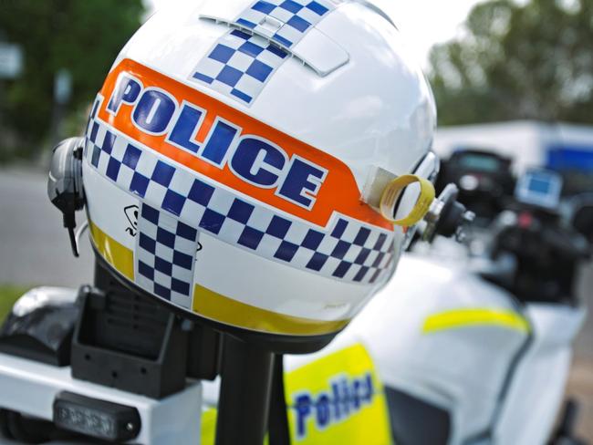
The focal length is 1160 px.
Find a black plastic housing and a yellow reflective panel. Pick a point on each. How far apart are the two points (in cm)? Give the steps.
Black plastic housing: pixel (129, 341), depth ≈ 92.1 cm
Yellow reflective panel: pixel (257, 315), depth ≈ 85.3 cm
Difference across the image ≈ 10.8 cm
Depth difference = 92.1 - 85.3 = 6.8 cm
Distance = √(difference across the image² + depth difference²) = √(10.8² + 6.8²) = 12.8 cm
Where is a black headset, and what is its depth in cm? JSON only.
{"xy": [67, 183], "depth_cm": 87.5}
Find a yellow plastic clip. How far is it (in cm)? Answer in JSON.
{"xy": [396, 193], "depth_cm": 86.4}
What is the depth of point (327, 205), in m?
0.835
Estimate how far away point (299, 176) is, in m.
0.823
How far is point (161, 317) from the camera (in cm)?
91.3
